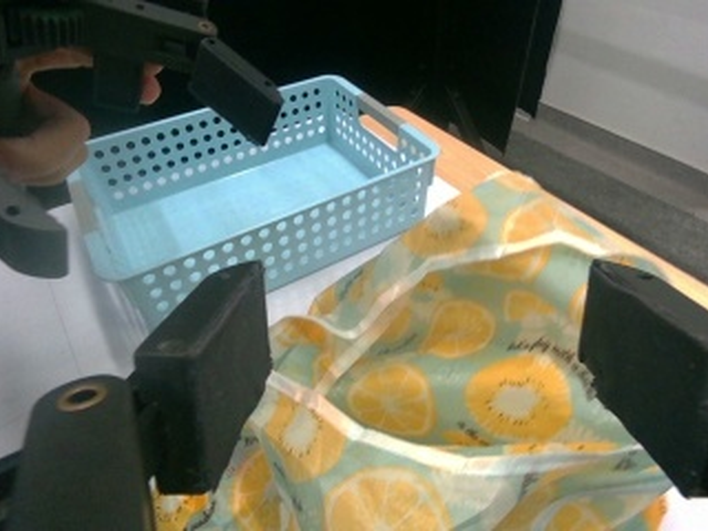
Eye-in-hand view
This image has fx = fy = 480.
1. Which has more distance from the camera: the spot at pixel (193, 23) or the spot at pixel (231, 485)? Use a full sentence.
Seen from the camera, of the spot at pixel (231, 485) and the spot at pixel (193, 23) the further one is the spot at pixel (231, 485).
2. Need the farther of the spot at pixel (34, 273) and the spot at pixel (142, 198) from the camera. Use a full sentence.
Of the spot at pixel (34, 273) and the spot at pixel (142, 198), the more distant from the viewpoint is the spot at pixel (142, 198).
3. Can you tell me whether the spot at pixel (111, 204) or the spot at pixel (1, 100) is closer to the camera? Use a full sentence.
Of the spot at pixel (111, 204) and the spot at pixel (1, 100), the camera is closer to the spot at pixel (1, 100).
4. depth from camera for the spot at pixel (383, 268)
(Unit: centimeters) Use a full sentence.
From where the picture was taken, the spot at pixel (383, 268) is about 24.2 cm away.
